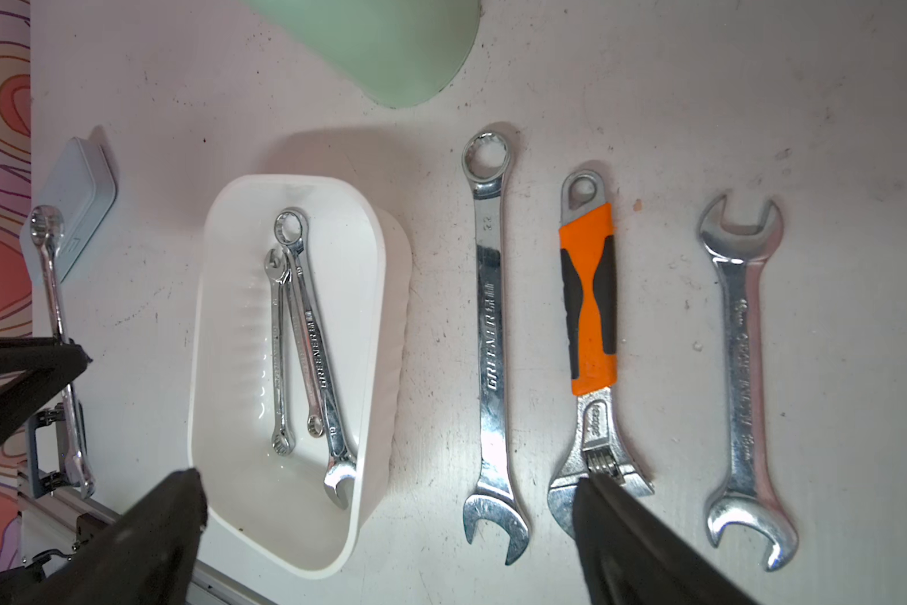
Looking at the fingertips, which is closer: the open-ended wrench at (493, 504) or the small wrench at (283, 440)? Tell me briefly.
It would be the open-ended wrench.

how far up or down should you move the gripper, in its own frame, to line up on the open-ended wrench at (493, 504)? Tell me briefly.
Shift 0.151 m down.

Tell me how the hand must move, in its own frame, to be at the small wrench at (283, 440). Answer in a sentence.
Move the gripper 0.106 m left, 0.187 m down and 0.183 m forward.

